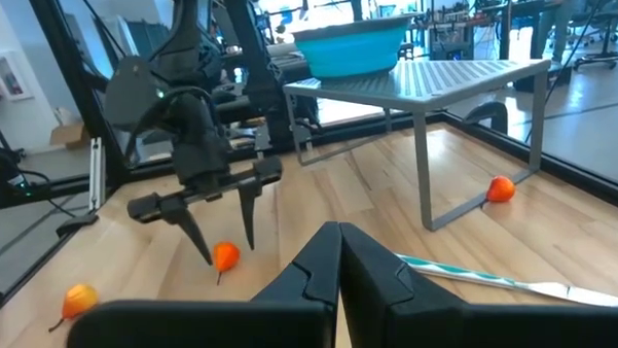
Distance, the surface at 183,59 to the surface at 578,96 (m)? Approximately 4.341 m.
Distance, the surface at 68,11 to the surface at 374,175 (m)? Approximately 0.662 m.
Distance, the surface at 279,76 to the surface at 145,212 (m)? Approximately 0.403 m.
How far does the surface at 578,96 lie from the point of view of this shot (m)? Approximately 3.464 m.
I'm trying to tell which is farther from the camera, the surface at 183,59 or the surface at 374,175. The surface at 374,175.
